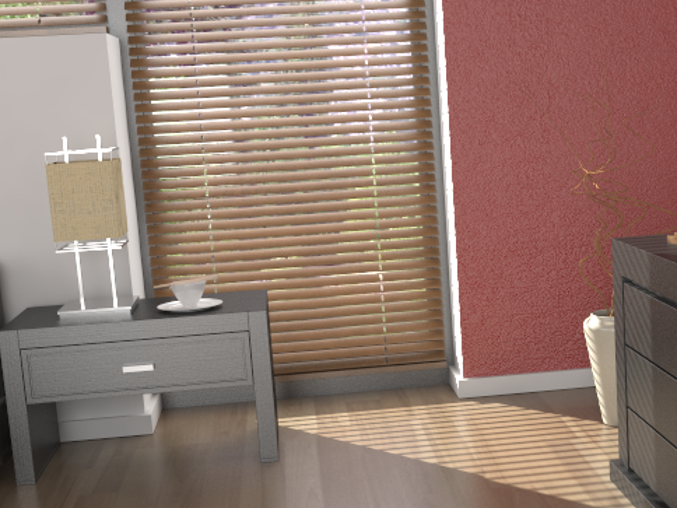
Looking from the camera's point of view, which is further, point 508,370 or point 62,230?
point 508,370

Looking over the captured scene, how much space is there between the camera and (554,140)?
12.8 ft

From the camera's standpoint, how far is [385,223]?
4098 millimetres

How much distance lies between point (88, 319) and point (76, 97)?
703 mm

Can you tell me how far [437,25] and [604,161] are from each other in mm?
690

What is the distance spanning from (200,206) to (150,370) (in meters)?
0.83

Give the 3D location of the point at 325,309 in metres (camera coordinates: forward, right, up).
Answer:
(4.13, -0.04, -0.19)

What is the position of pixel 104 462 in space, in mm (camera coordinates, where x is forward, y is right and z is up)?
(3560, -659, -591)

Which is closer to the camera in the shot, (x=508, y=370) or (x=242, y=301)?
(x=242, y=301)

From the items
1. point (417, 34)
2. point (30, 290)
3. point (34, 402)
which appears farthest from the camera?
point (417, 34)

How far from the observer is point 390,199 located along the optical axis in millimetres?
4097

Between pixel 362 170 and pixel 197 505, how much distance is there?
140 centimetres

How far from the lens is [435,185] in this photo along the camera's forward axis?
4.11m

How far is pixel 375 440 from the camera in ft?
11.7

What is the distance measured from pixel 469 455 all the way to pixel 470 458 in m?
0.03

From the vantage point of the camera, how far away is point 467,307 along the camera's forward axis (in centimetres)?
396

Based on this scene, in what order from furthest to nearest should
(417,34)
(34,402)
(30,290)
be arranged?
(417,34)
(30,290)
(34,402)

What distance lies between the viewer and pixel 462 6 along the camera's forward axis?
3845 millimetres

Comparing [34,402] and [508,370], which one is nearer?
[34,402]

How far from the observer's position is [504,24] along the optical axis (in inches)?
152

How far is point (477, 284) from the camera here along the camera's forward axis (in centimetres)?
395

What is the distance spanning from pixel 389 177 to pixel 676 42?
3.33 feet

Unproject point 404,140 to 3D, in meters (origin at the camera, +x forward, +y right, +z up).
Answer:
(4.05, 0.22, 0.37)
